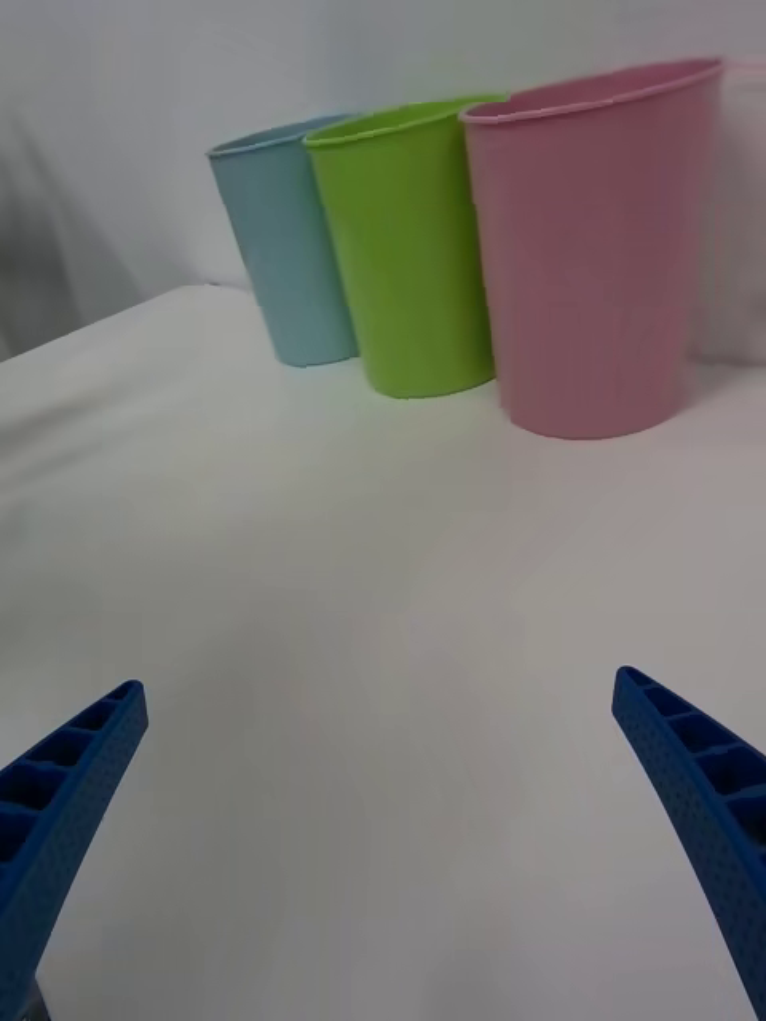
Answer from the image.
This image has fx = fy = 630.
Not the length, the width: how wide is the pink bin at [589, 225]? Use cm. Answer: 14.2 centimetres
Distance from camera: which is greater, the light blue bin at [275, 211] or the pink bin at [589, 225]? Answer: the light blue bin
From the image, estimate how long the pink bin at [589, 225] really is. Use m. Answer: Estimated 0.261 metres.
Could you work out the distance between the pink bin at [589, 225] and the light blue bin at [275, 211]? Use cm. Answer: It's about 32.8 centimetres.
